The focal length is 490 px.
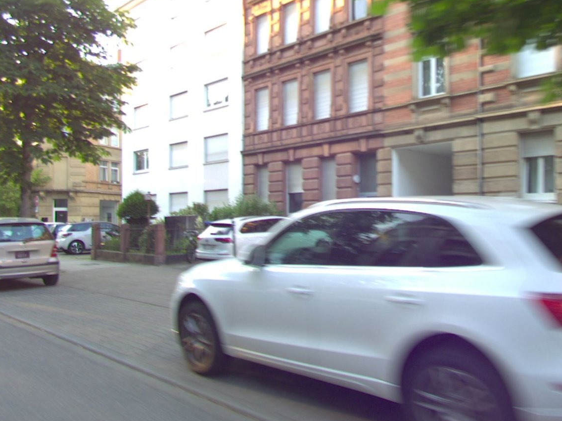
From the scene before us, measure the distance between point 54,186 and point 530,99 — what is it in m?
41.5

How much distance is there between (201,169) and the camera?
87.9ft

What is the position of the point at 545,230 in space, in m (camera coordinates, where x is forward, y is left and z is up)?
(2.79, -1.58, -0.11)

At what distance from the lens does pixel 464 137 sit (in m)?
15.5

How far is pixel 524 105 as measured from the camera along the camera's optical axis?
1391 cm

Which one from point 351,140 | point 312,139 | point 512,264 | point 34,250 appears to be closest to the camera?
point 512,264

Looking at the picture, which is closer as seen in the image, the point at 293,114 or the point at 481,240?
the point at 481,240

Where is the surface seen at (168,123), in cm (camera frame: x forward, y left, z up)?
(2932, 632, 487)

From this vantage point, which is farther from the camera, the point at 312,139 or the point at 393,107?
the point at 312,139

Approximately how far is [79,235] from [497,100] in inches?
729

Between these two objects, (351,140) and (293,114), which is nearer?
(351,140)

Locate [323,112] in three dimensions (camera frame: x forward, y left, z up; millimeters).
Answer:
(20422, -1830, 3961)

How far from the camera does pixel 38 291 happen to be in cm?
1154

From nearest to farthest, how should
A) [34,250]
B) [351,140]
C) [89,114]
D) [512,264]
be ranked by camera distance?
[512,264]
[34,250]
[89,114]
[351,140]

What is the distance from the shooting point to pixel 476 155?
15150mm

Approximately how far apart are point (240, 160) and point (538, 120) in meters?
14.3

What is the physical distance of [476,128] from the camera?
1513cm

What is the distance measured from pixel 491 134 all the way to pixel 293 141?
9.15 metres

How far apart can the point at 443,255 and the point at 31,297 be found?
31.8 ft

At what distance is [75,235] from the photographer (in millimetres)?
23367

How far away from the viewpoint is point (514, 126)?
14.1 meters

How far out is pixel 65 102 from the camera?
56.6 feet

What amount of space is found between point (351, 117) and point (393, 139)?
87.7 inches
